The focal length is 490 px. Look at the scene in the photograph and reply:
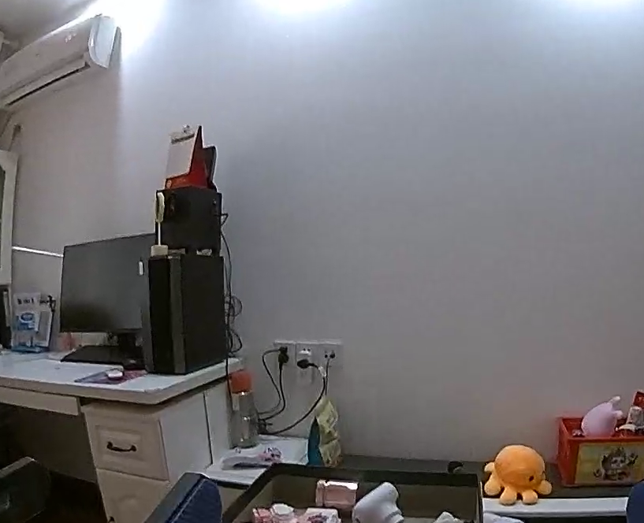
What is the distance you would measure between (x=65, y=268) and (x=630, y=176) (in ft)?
7.029

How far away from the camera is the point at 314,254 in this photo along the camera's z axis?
5.436 feet

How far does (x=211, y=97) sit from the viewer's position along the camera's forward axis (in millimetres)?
1838

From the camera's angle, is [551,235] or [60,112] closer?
[551,235]

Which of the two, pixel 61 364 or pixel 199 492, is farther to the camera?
pixel 61 364

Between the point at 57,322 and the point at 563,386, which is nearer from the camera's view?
the point at 563,386

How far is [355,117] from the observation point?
5.385 feet

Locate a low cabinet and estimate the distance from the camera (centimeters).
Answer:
(589, 503), 103.6 centimeters

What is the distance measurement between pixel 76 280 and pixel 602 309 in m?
1.948

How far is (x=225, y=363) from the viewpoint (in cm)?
163.3

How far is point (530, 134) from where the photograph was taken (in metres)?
1.456

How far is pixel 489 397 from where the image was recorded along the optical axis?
4.747 feet

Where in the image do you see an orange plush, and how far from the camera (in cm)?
[515, 472], 113.9 cm

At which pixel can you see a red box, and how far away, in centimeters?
(612,452), 112.5 centimeters

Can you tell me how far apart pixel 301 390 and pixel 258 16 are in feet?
4.799

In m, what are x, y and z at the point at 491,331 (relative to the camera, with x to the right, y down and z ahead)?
(0.533, 0.218, 1.460)

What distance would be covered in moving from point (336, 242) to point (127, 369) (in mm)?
826

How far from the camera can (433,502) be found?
54.1cm

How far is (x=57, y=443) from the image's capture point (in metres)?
2.126

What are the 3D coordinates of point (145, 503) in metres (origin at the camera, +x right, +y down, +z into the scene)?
(-0.550, 0.670, 1.236)
